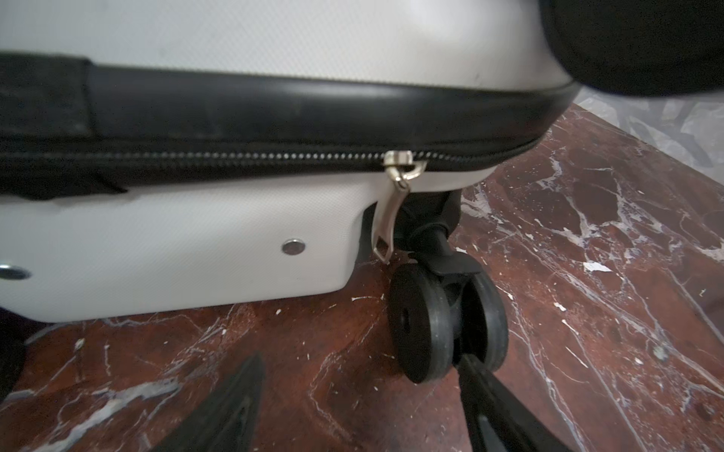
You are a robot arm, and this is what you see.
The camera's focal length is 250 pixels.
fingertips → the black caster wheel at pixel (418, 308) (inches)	1.7
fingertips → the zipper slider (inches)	2.9
